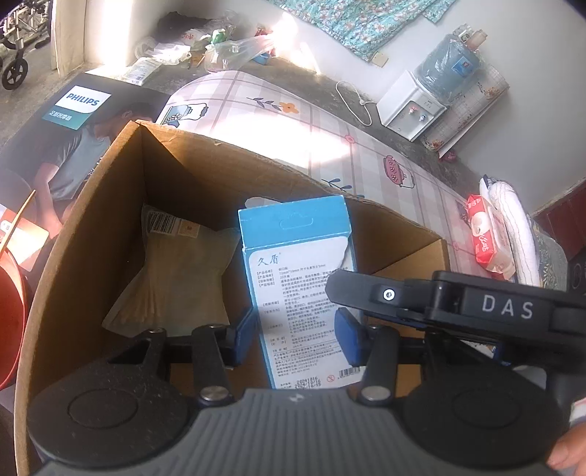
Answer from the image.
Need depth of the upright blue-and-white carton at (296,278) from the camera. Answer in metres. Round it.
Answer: 0.15 meters
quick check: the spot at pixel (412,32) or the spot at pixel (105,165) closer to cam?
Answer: The spot at pixel (105,165)
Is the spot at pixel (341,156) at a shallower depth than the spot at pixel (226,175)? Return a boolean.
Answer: False
